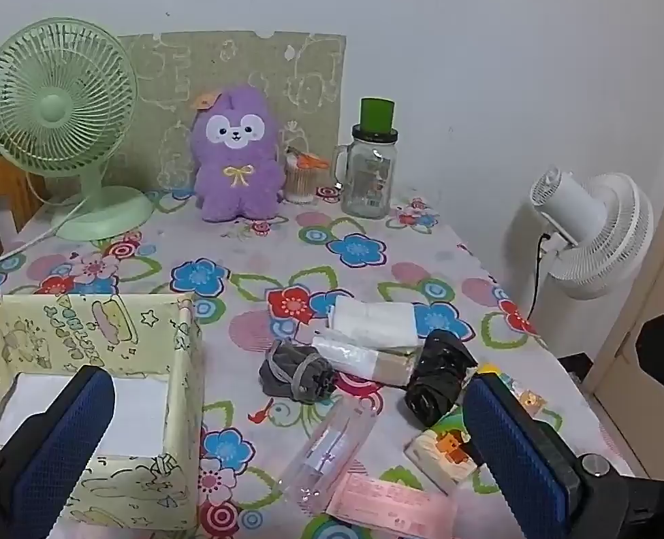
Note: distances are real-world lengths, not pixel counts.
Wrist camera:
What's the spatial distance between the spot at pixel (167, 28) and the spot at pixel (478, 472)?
73.4 cm
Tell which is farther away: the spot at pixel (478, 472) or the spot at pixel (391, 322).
the spot at pixel (391, 322)
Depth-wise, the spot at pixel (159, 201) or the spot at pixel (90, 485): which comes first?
the spot at pixel (90, 485)
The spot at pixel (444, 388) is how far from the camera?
33.4 cm
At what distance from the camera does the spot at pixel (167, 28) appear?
56.9 cm
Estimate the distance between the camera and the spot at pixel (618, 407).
118.7 cm
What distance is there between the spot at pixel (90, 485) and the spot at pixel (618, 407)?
158.5 cm
